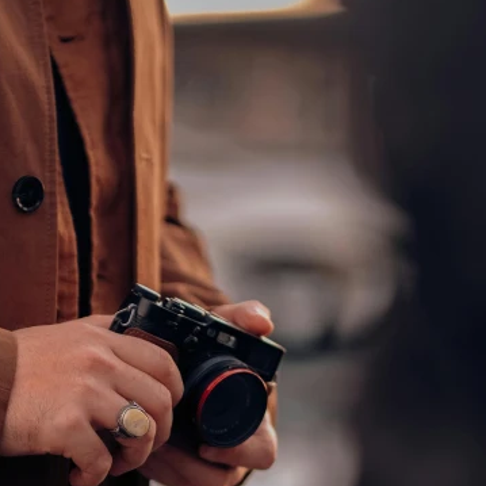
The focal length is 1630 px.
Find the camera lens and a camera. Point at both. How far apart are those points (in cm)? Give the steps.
Camera lens: at (225, 401), depth: about 104.6 cm
Camera: at (206, 367), depth: about 103.2 cm
Difference in the image plane: about 2.5 cm
Depth difference = 104.6 - 103.2 = 1.4 cm
Distance = sqrt(difference in the image plane^2 + depth difference^2) = sqrt(2.5^2 + 1.4^2) = 2.9 cm
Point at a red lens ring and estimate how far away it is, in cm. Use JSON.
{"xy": [217, 383], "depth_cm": 103.0}
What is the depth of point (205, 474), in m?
1.123
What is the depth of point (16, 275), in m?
1.019
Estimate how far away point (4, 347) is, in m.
0.959
